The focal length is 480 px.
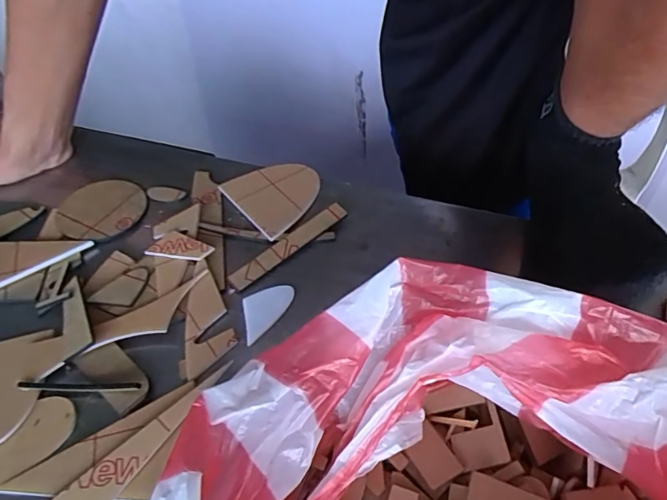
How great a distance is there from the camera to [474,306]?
241 millimetres

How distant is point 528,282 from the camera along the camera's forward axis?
22.8 cm

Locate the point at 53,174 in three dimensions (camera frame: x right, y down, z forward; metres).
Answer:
(-0.261, -0.071, 0.472)

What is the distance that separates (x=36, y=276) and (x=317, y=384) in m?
0.266

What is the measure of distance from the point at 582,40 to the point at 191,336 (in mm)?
313

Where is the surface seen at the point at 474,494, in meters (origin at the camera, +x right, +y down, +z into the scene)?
(0.070, 0.121, 0.231)

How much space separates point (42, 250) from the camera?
0.396m

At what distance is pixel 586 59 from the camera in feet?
0.935

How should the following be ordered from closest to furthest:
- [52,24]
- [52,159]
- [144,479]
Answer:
[144,479]
[52,24]
[52,159]

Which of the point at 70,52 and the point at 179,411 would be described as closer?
the point at 179,411

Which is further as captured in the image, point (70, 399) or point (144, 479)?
point (70, 399)

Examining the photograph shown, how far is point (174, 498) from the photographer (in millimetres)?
197

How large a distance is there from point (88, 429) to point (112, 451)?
0.031 m

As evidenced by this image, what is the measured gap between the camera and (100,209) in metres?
0.427

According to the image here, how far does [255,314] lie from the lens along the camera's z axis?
349mm

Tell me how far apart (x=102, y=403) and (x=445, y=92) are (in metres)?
0.416

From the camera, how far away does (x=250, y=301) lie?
1.168ft

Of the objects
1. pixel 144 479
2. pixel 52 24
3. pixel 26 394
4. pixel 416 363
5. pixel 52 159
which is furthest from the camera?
pixel 52 159

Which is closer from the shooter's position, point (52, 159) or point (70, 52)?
point (70, 52)

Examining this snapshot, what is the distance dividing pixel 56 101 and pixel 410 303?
34.8 cm

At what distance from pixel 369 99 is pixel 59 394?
107.3 cm

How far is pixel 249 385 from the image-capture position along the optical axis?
0.801 ft

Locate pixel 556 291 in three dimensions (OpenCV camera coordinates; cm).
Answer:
(10.5, 2.0, 22.2)
